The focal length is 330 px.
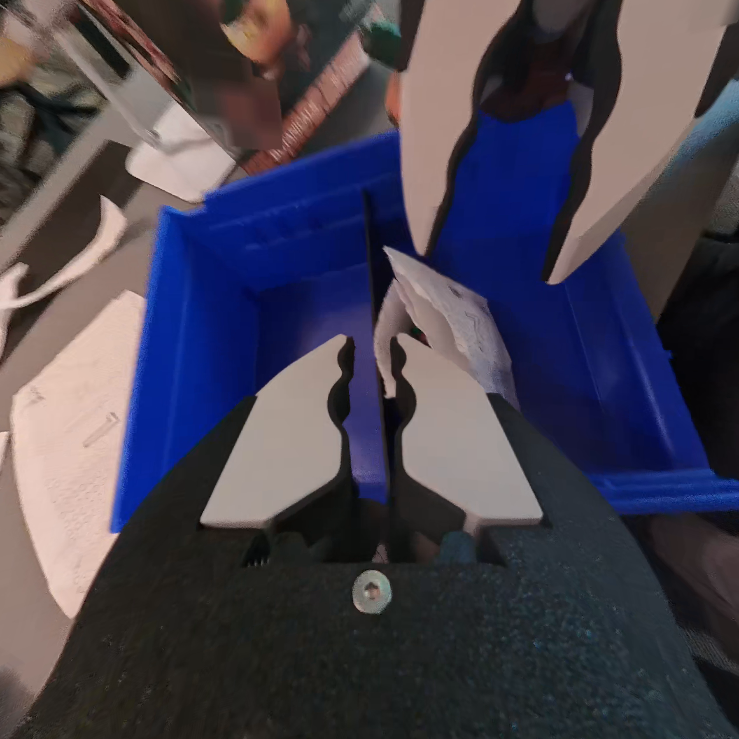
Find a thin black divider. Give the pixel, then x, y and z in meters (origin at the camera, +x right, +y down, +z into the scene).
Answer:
(372, 274), at (0.002, -0.059, 0.204)

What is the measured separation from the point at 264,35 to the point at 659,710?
409 millimetres

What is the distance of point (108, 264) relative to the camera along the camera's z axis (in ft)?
1.296

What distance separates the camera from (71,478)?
31.3cm

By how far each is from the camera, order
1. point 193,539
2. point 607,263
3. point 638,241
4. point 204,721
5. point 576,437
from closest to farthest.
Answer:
point 204,721 → point 193,539 → point 607,263 → point 576,437 → point 638,241

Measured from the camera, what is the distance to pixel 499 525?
2.48 inches

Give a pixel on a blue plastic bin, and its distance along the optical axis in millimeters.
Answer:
[192, 351], 237 millimeters

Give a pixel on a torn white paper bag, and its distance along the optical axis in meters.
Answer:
(448, 321), 0.173 meters

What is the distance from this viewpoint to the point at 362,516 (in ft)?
0.766

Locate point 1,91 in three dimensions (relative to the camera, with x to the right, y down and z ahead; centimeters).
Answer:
(-137.7, -104.2, 122.6)

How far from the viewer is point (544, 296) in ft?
0.800

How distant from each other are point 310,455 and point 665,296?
0.890 feet

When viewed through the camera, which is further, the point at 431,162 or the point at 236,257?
the point at 236,257

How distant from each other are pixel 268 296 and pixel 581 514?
30.3cm

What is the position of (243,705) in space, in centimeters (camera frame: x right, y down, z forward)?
(-1.5, 4.0, 4.1)

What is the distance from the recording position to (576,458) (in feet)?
0.692

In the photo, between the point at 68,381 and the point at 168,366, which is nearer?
the point at 168,366

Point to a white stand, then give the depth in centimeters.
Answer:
(178, 167), 40.3 centimeters

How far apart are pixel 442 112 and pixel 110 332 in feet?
1.310

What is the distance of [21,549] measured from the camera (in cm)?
31.1

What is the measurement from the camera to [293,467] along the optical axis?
7.4cm
